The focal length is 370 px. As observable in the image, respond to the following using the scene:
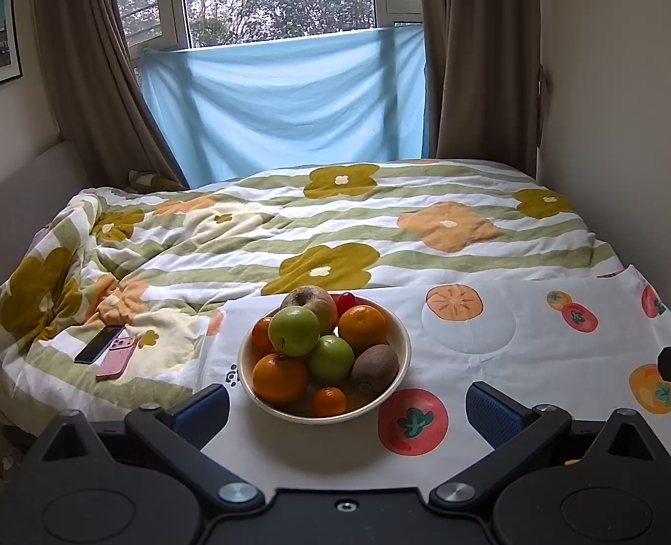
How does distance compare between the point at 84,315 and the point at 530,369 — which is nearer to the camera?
the point at 530,369

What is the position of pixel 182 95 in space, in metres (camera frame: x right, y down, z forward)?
(-0.712, -0.840, 1.482)

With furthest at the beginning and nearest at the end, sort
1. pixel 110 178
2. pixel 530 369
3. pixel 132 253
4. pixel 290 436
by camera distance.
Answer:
pixel 110 178 → pixel 132 253 → pixel 530 369 → pixel 290 436

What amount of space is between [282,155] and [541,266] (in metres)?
1.26

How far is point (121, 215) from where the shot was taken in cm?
122.0

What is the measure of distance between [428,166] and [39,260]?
4.355 ft

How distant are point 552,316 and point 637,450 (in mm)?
464

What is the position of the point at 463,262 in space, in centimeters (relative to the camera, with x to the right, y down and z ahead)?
(32.1, -2.7, 89.0)

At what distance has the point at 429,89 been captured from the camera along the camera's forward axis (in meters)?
1.45

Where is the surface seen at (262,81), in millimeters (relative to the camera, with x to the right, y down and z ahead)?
(-333, -867, 1488)

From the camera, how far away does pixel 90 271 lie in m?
0.92

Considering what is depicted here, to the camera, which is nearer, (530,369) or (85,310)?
(530,369)

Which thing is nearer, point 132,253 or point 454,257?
point 454,257

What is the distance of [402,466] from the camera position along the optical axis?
0.32m

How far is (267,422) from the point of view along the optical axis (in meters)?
0.38

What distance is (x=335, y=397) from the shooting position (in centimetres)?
35.6

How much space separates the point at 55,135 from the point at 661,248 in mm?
2400

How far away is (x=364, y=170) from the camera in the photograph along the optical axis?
1347 millimetres

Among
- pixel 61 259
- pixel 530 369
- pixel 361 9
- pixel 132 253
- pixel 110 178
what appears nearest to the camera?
pixel 530 369

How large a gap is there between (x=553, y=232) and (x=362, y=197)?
620mm

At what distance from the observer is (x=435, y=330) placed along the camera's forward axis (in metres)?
0.47

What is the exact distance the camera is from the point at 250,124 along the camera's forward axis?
1597mm

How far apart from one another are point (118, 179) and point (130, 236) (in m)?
0.70
